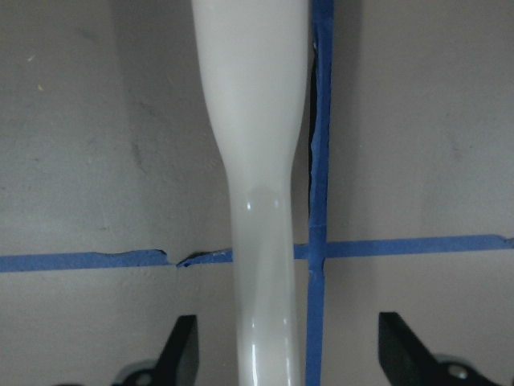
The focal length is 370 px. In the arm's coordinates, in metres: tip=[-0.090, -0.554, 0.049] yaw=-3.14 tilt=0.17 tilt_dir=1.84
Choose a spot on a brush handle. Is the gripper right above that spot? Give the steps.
Brush handle: pixel (250, 40)
Going straight down, the gripper lands at: (286, 328)
Error right in the picture ≈ -0.012 m
Error up in the picture ≈ 0.115 m
Picture right, in the arm's axes = (cos(yaw), sin(yaw)) = (cos(-3.14), sin(-3.14)) = (-1.000, -0.002)
Picture up, in the arm's axes = (-sin(yaw), cos(yaw)) = (0.002, -1.000)
Move = error right × picture right + error up × picture up = -0.012 × (-1.000, -0.002) + 0.115 × (0.002, -1.000) = (0.012, -0.115) m
Target = tip + move = (-0.090, -0.554) + (0.012, -0.115) = (-0.078, -0.669) m
Length of the move = √(0.012² + (-0.115)²) = 0.116 m
Lined up (within 0.02 m)? 0.116 ≥ 0.02, so no
